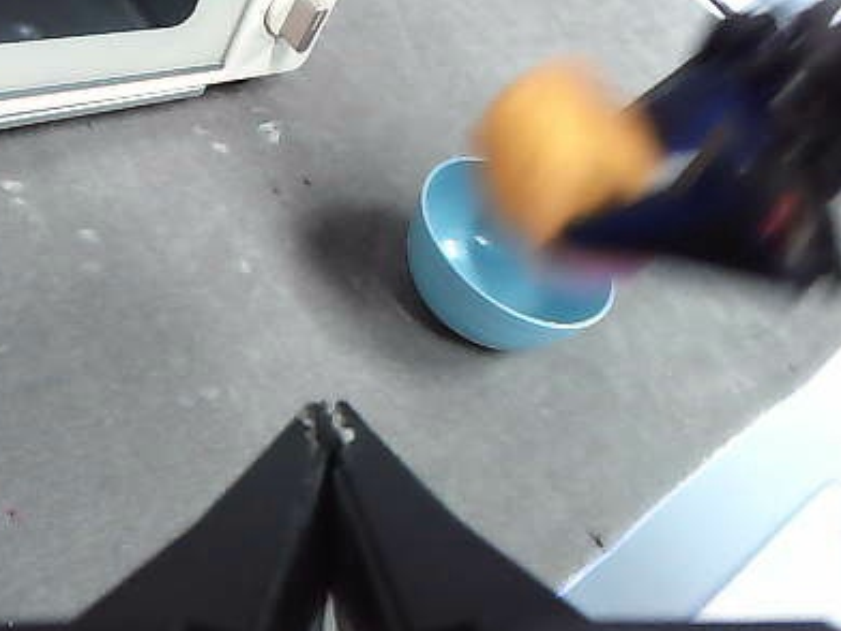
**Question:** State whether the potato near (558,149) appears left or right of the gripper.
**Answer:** right

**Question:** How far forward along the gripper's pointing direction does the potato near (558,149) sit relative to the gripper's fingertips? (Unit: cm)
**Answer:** 23.1

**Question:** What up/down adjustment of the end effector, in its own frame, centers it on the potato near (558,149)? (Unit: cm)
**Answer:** 2.0 down

